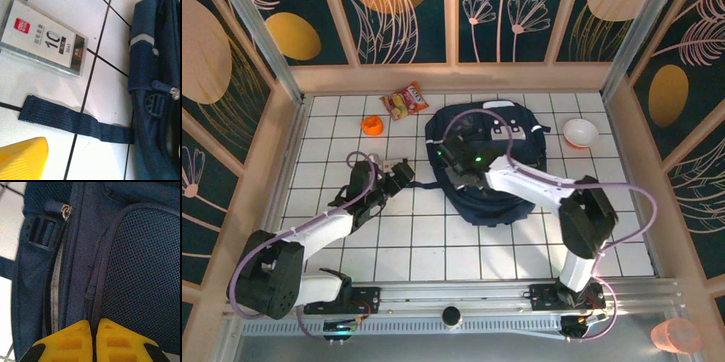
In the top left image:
Is the loose strap @ (x=74, y=121) leftwards compared to the claw?
A: Yes B: No

A

Estimate how much forward motion is left before the fingertips draw level with the loose strap @ (x=74, y=121).
A: 6.8 centimeters B: 14.3 centimeters

A

